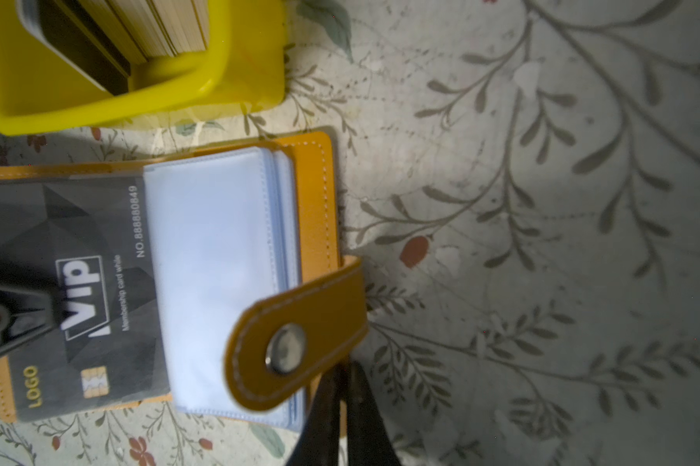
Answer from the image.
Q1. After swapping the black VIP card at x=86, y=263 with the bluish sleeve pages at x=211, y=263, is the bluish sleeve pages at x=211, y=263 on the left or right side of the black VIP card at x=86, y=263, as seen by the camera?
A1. left

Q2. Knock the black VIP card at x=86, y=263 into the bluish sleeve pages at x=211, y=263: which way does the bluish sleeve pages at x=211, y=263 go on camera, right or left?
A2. right

